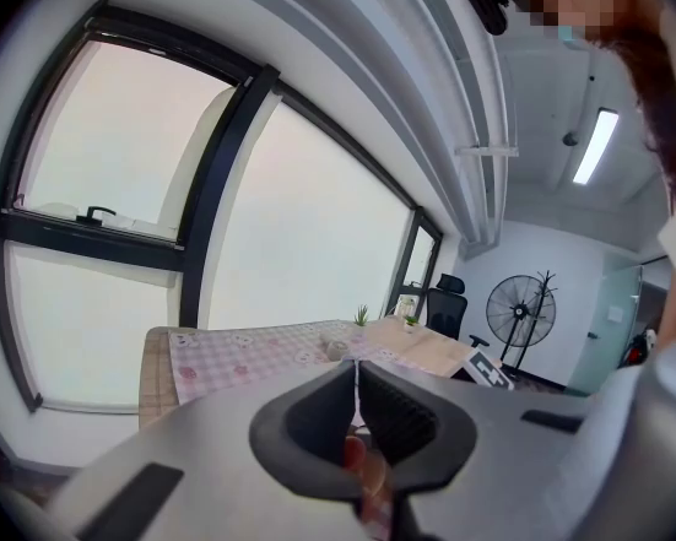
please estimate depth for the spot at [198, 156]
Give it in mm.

562 mm

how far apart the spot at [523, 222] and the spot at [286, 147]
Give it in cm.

365.8 cm

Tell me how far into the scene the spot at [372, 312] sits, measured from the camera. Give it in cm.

171.9 cm

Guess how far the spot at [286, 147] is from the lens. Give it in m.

0.827 m

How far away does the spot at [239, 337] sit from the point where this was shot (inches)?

20.2 in

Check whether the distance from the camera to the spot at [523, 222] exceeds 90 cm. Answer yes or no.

yes

